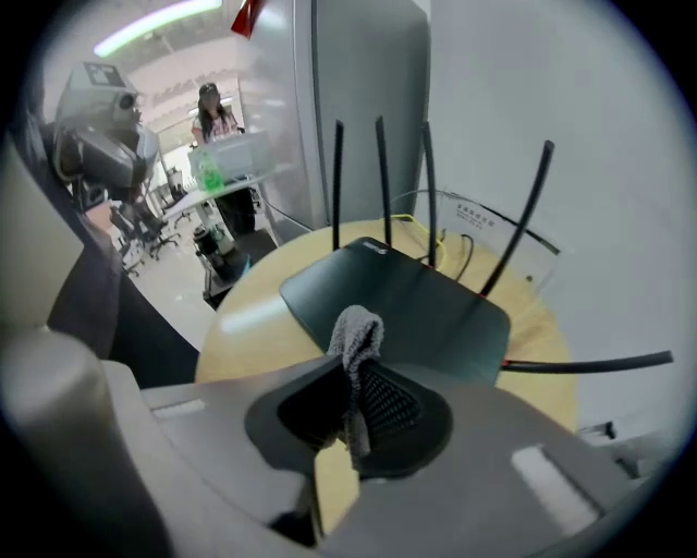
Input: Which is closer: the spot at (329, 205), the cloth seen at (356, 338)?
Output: cloth seen at (356, 338)
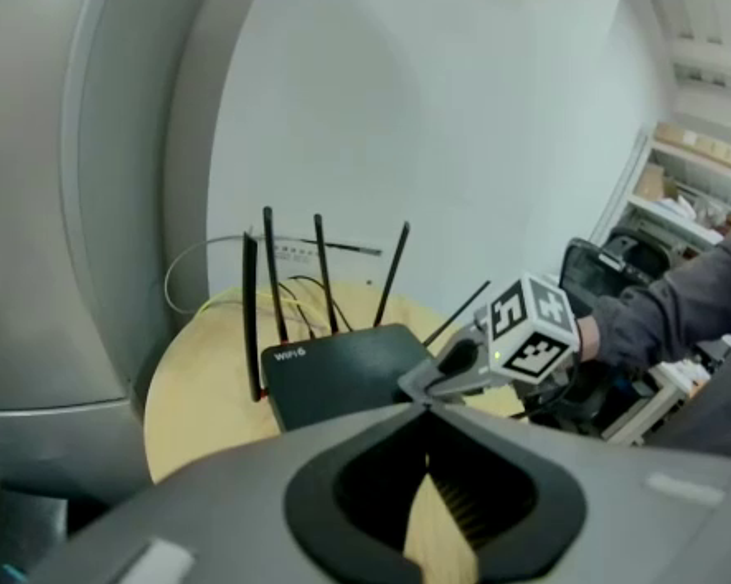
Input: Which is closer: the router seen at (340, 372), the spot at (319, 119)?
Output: router seen at (340, 372)
